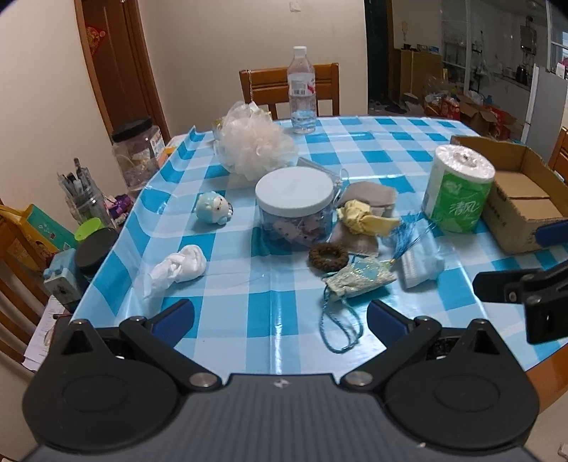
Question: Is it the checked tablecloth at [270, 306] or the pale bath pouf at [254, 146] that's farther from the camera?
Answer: the pale bath pouf

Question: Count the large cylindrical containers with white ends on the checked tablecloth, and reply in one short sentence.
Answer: There are two large cylindrical containers with white ends.

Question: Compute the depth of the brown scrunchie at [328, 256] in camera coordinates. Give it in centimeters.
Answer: roughly 32.4cm

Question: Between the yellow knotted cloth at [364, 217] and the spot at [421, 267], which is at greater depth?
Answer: the yellow knotted cloth

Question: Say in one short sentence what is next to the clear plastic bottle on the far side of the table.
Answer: A puffy, translucent white bundle is next to the bottle.

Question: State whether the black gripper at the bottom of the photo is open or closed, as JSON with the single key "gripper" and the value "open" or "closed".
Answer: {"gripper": "open"}

